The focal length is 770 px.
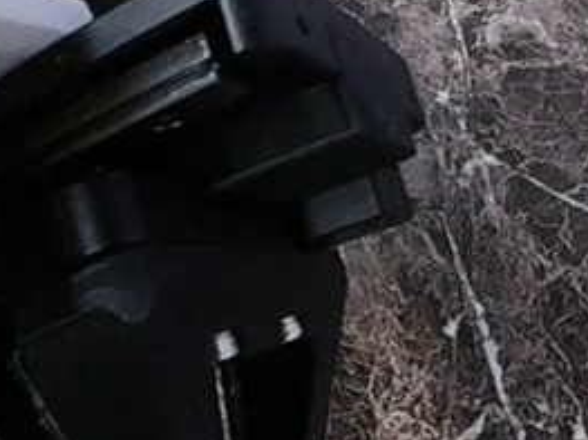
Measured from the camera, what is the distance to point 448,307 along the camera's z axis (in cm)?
32.7

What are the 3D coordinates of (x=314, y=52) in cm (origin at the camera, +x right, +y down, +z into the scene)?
(0.2, -1.9, 8.6)

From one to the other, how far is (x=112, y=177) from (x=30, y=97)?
1.5 centimetres

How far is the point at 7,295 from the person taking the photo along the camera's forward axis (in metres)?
0.090

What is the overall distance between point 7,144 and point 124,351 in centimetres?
3.1

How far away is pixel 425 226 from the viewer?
0.346 metres

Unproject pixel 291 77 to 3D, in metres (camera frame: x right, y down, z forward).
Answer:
(0.000, -0.017, 0.088)

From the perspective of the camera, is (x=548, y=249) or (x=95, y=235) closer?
(x=95, y=235)

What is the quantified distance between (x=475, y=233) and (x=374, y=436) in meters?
0.105

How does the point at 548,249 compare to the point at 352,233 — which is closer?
the point at 352,233

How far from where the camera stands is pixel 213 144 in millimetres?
97

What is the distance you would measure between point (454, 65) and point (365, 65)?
0.304 meters

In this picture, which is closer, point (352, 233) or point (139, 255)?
point (139, 255)

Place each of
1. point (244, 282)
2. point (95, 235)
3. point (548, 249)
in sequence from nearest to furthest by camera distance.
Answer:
point (95, 235) < point (244, 282) < point (548, 249)

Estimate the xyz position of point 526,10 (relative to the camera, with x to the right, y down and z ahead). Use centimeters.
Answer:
(12.8, -12.0, 40.7)

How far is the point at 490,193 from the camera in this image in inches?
13.86

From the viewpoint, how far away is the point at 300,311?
11.9 cm

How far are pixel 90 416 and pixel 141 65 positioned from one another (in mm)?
42

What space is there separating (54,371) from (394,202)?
0.202 ft

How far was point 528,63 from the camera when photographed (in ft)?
1.275

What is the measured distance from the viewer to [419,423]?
11.94 inches

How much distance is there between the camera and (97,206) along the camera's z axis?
0.280 feet

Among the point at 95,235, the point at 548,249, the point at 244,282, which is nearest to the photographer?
the point at 95,235
